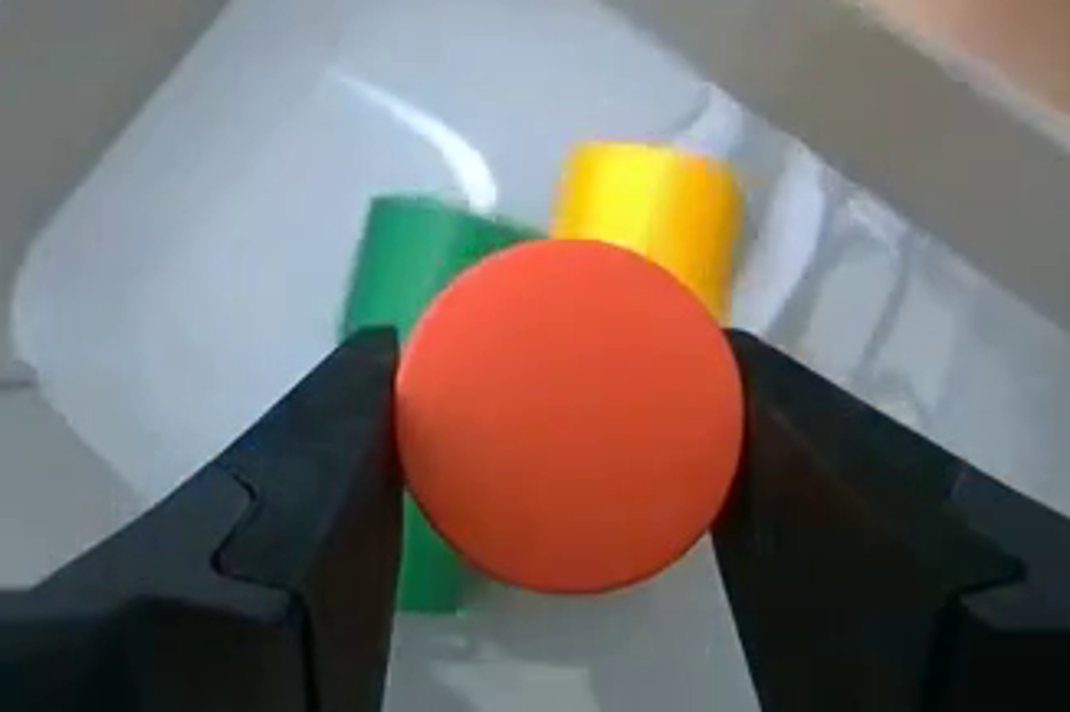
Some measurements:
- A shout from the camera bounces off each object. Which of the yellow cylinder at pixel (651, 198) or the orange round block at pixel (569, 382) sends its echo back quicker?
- The orange round block.
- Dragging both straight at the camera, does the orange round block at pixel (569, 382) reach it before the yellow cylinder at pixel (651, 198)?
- Yes.
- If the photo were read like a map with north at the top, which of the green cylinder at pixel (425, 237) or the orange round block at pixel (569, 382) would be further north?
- The green cylinder.
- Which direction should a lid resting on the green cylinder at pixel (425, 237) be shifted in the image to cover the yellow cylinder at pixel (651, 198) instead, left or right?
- Right.
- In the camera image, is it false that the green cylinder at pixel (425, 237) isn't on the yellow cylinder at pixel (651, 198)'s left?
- Yes.
